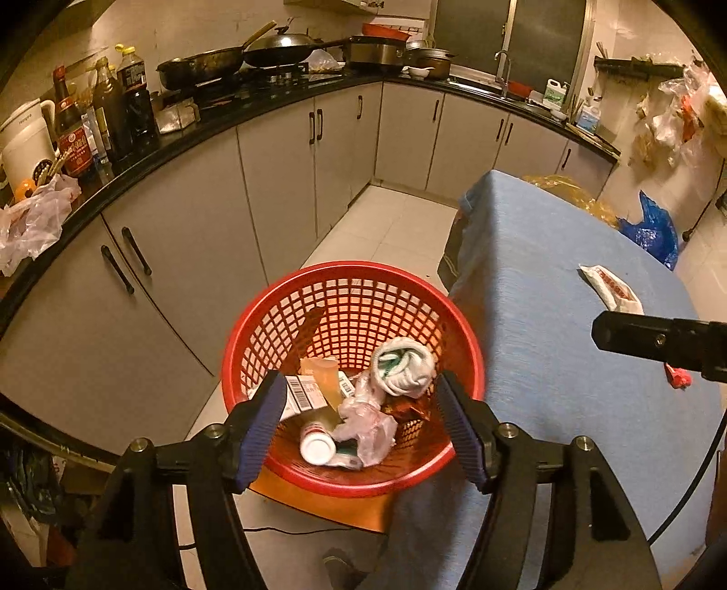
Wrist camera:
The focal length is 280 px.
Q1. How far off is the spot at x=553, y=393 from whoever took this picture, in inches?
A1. approx. 7.8 in

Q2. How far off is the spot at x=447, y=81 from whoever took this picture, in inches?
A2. approx. 53.7 in

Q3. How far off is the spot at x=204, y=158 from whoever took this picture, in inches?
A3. approx. 19.8 in

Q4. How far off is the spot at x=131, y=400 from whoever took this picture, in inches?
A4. approx. 18.9 in

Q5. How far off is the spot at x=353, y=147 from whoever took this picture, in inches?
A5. approx. 50.0 in

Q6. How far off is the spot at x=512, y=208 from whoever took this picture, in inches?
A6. approx. 15.4 in

